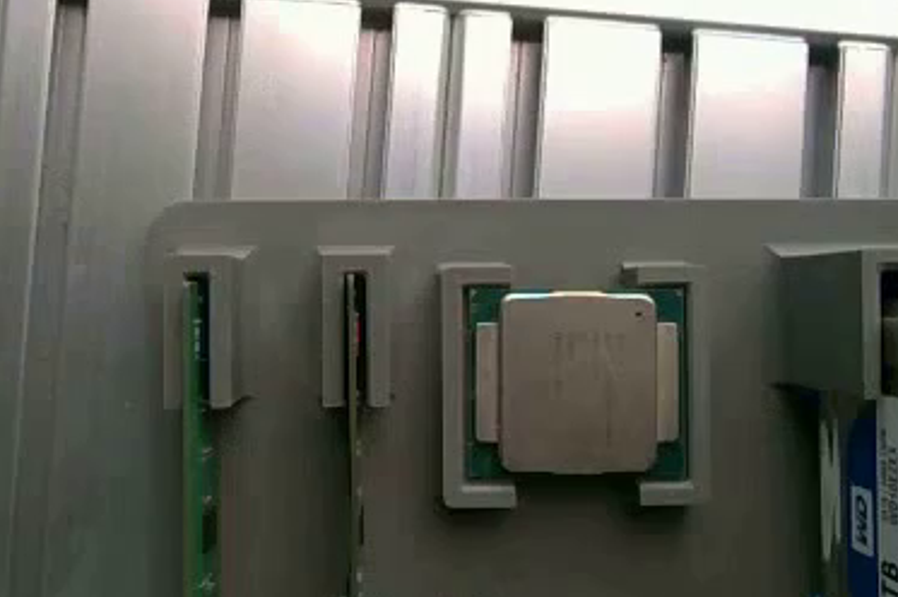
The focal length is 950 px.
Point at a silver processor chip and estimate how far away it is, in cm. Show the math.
Position in the image: (576, 350)
Endpoints: (577, 292), (577, 473)
Size in the image = 473 - 292 = 181 px
Real size ≈ 4.3 cm
Distance from the camera = focal length * real size / size in the image = 950 * 4.3 / 181 = 22.6 cm
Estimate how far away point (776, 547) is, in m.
0.24
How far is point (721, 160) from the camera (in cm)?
24.9
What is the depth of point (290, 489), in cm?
23.7
